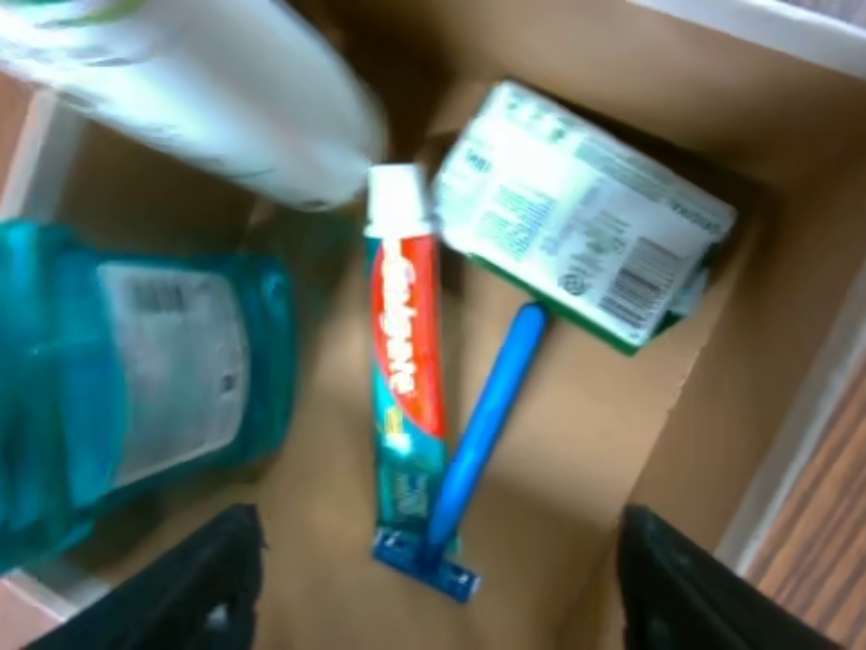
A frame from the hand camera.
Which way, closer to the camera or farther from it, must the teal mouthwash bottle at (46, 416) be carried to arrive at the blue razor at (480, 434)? Farther.
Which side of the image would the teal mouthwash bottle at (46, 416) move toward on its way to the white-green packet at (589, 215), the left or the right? Right.
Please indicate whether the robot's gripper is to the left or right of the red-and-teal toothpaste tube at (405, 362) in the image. Right.
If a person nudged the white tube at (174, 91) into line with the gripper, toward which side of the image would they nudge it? Right.
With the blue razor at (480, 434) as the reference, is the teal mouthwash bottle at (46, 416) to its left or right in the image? Left.
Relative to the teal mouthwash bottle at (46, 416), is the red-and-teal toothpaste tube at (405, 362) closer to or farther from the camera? Farther.
